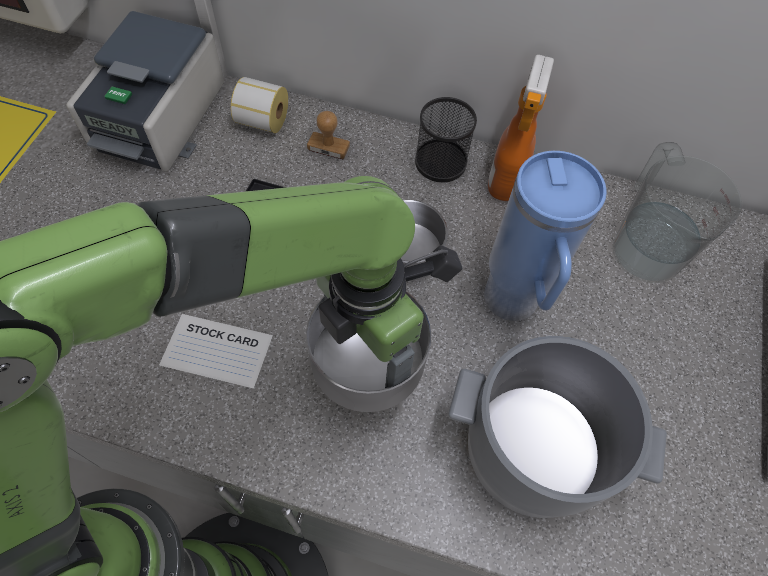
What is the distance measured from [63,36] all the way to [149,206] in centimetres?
95.8

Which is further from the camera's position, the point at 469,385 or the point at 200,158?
the point at 200,158

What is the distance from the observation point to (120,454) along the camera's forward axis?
1137 millimetres

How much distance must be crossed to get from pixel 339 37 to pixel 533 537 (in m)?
0.73

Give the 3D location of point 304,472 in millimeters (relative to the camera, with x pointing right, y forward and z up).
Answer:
(-95, 738, -219)

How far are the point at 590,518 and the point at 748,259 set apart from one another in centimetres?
46.5

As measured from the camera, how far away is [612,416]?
71.4cm

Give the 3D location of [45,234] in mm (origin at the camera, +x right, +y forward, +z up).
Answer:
(-161, 295, 25)

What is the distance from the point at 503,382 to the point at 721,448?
28.8cm

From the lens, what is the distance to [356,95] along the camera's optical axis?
1007mm

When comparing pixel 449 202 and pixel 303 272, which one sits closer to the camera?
pixel 303 272

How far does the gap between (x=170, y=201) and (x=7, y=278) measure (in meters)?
0.09

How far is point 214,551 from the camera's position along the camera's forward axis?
986 mm

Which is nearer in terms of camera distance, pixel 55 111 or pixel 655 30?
pixel 655 30

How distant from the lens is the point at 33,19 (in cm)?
95.9

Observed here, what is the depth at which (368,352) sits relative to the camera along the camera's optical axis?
713mm

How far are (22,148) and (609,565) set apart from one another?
3.299 feet

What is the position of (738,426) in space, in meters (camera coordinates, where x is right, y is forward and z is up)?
(0.448, 0.785, -0.175)

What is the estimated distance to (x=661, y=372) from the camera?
81.7cm

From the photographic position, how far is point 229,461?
2.432 feet

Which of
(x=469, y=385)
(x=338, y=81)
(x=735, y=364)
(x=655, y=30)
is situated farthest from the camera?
(x=338, y=81)

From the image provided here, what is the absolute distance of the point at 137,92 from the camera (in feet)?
2.92

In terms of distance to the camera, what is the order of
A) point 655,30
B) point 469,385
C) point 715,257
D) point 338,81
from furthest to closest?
point 338,81 → point 715,257 → point 655,30 → point 469,385
